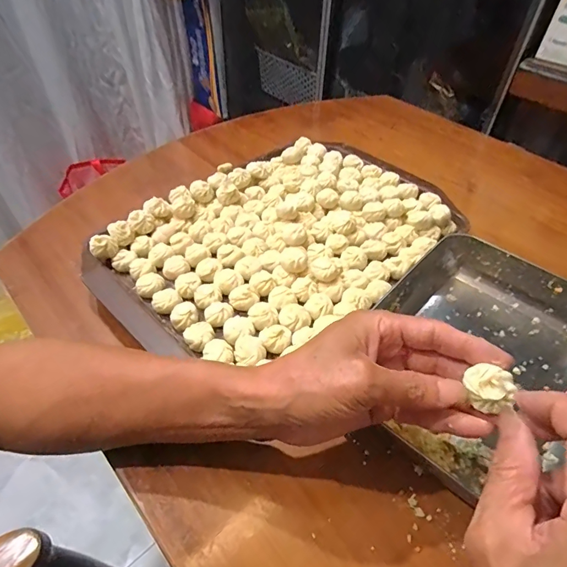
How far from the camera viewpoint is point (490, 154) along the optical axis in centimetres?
68.5

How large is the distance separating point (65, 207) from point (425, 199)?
1.552ft

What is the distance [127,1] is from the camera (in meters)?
1.300

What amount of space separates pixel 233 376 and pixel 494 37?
1014 mm

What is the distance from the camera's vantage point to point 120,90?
1.412m

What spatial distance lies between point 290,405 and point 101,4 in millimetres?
1561

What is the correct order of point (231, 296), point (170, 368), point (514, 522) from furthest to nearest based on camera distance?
1. point (231, 296)
2. point (170, 368)
3. point (514, 522)

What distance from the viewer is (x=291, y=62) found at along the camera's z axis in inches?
48.90

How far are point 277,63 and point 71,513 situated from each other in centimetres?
141.8

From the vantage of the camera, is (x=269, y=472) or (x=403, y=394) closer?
(x=403, y=394)

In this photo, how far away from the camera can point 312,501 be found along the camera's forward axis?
29.8 cm

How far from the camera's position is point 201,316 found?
394mm

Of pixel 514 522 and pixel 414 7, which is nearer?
pixel 514 522

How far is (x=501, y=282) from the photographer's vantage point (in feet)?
1.443

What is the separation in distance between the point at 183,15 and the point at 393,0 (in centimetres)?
70.2

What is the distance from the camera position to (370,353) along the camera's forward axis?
25.4 centimetres

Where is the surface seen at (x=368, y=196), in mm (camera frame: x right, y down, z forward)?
(109, -112, 514)

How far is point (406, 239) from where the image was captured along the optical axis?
47.8 cm

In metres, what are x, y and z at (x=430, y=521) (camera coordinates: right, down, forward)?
(0.105, 0.171, 0.289)

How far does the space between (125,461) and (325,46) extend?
1.026 m

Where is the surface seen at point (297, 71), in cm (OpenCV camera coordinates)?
(4.4, -66.5, 126.3)

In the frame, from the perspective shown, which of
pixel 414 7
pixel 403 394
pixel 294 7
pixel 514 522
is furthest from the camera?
pixel 294 7

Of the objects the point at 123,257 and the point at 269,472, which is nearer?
the point at 269,472
